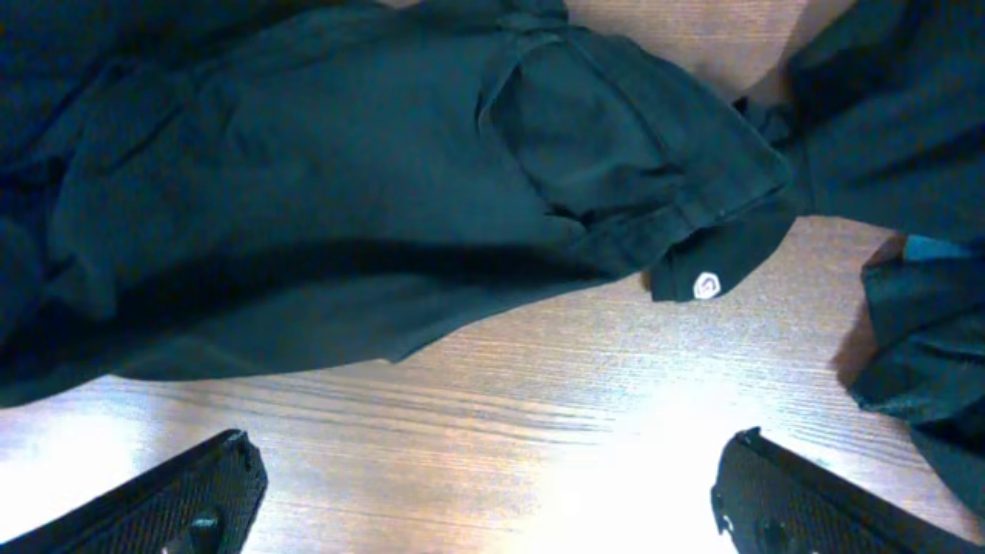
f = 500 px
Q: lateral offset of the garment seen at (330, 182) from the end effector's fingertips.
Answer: 10.8 cm left, approximately.
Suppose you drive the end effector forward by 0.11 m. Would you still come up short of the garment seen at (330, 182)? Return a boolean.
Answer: true
